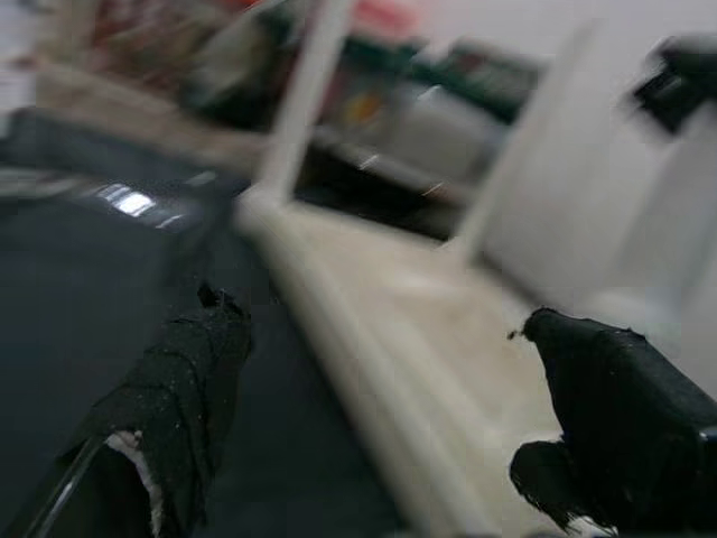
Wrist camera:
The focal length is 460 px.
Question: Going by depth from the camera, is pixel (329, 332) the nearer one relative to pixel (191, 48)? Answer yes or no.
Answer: Yes.

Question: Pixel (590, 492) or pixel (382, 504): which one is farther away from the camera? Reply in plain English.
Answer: Pixel (382, 504) is the more distant one.

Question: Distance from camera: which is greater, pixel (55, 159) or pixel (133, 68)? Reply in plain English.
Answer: That's pixel (133, 68).

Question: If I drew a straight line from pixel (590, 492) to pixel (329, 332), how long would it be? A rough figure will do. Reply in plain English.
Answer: approx 13 inches

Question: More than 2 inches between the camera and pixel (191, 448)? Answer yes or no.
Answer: Yes.

